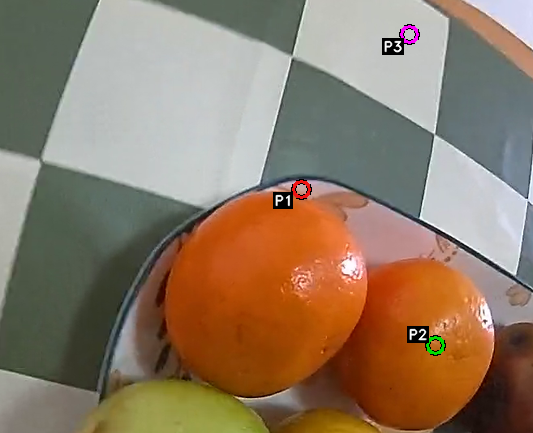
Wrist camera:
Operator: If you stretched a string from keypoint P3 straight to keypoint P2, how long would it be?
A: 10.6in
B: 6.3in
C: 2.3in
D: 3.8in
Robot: B
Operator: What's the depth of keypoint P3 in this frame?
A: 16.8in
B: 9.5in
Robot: B
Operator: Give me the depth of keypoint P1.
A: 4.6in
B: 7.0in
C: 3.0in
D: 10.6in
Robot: B
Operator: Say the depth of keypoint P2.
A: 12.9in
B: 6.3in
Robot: B
